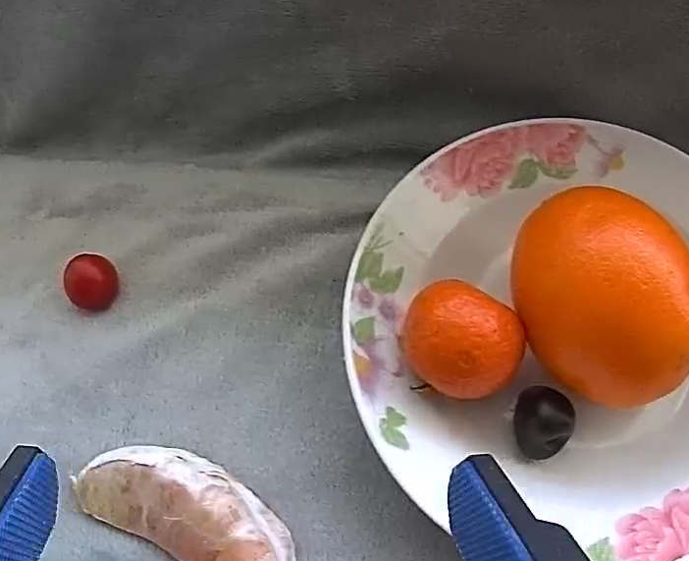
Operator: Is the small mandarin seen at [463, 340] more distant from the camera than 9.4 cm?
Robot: yes
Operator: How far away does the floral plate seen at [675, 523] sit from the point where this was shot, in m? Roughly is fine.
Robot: 0.16 m
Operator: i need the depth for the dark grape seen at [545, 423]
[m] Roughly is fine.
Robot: 0.19 m
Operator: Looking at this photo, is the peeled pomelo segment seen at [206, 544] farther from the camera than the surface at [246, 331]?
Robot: no
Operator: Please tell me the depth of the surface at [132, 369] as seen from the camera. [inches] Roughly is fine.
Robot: 9 in
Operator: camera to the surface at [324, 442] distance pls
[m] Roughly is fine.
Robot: 0.22 m
